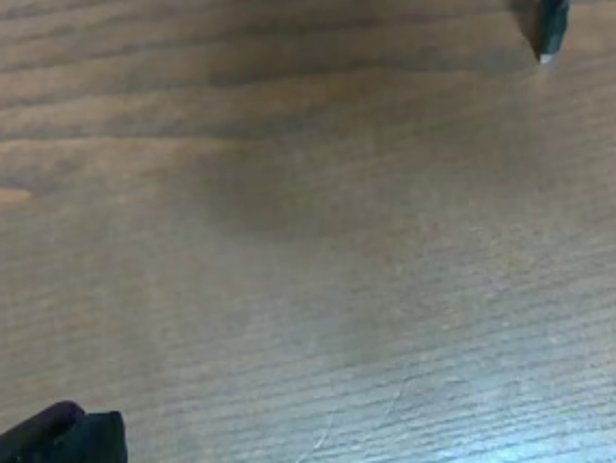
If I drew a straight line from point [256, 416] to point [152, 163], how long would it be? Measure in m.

0.094

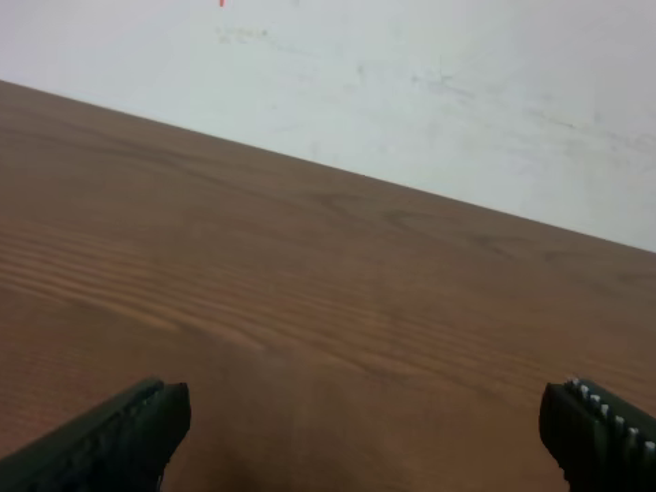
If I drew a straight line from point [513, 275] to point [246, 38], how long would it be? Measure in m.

0.423

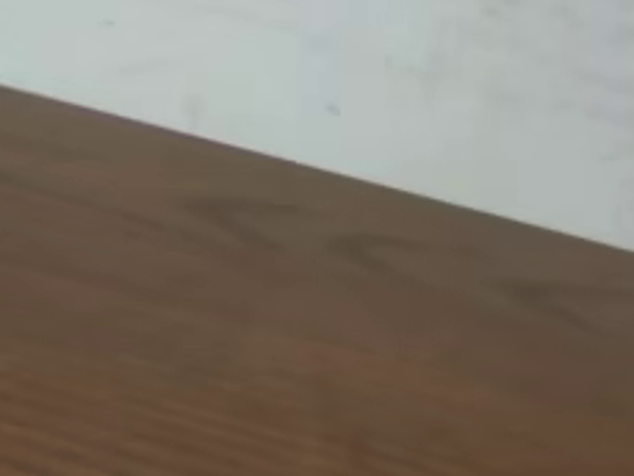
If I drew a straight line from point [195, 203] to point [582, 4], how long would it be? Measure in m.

0.270

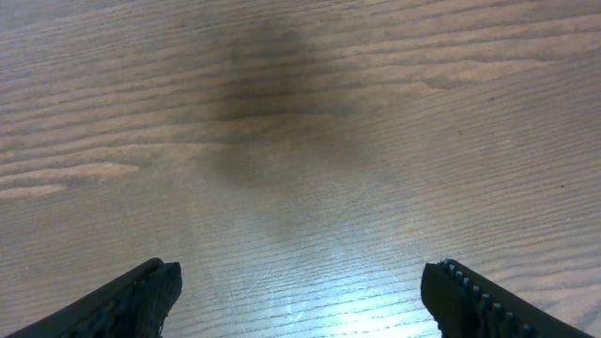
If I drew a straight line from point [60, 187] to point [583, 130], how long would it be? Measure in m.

0.424

